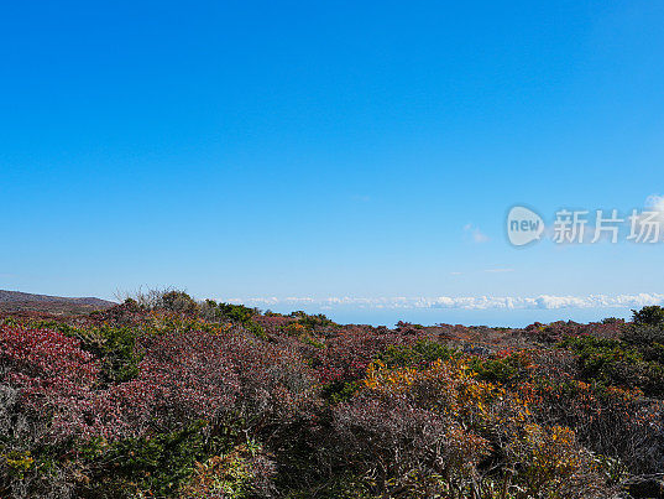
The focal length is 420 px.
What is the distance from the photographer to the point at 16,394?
4.76 meters

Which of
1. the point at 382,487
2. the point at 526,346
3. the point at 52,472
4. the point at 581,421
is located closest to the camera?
the point at 52,472

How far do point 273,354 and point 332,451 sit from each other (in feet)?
7.68

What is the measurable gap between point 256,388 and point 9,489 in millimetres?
3488

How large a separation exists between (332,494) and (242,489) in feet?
4.15

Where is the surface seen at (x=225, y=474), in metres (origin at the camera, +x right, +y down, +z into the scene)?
(-1.59, 3.27, 6.09)

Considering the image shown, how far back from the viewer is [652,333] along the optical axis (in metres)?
14.5

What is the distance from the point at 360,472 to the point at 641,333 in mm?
12700

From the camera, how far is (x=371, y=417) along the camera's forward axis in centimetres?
529

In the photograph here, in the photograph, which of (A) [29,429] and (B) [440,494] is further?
(B) [440,494]

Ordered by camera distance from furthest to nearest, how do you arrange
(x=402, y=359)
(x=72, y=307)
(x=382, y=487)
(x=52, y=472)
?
(x=72, y=307)
(x=402, y=359)
(x=382, y=487)
(x=52, y=472)

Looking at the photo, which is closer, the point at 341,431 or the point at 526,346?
the point at 341,431

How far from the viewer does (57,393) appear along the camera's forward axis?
195 inches

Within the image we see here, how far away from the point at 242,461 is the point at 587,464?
4.49m

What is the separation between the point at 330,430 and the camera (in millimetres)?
6763

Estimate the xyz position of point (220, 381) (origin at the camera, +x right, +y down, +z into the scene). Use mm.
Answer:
(-1826, 2121, 6610)

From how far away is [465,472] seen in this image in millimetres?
5510

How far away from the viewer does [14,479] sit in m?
4.41

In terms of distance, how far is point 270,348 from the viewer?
8.96m

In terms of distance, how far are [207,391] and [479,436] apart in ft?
12.5

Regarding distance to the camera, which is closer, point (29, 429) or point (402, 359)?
point (29, 429)

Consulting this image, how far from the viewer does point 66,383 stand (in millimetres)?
5151

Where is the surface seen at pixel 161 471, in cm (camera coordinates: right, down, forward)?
(-225, 287, 533)
